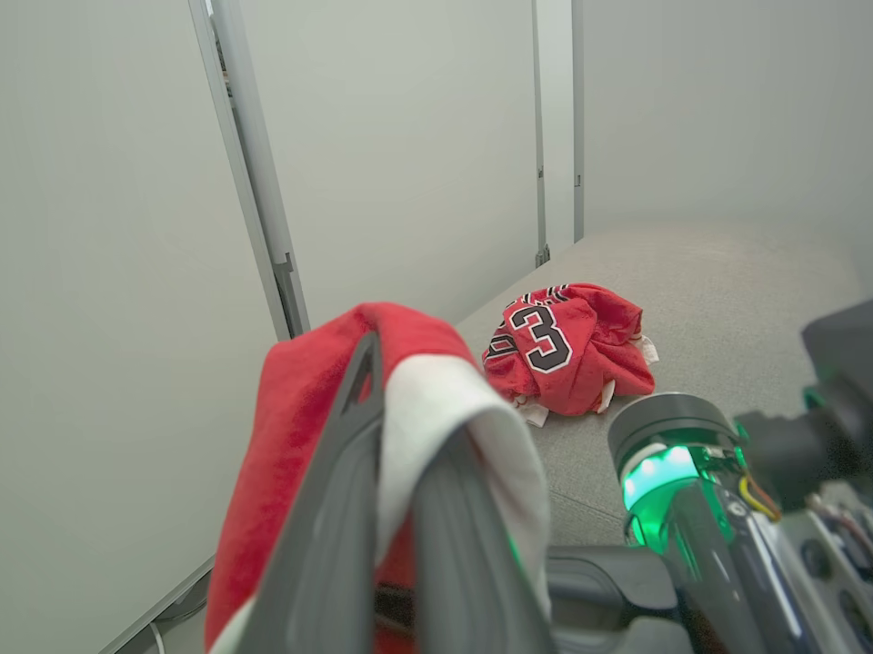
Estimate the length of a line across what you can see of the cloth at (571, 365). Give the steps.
Actual size ≈ 14.2 cm
Edge pixels: (549, 287), (585, 412)
Size in pixels = √((585 − 549)² + (412 − 287)²) = 130 px
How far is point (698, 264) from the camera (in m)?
0.790
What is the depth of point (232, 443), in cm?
72.4
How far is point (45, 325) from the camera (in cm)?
50.5
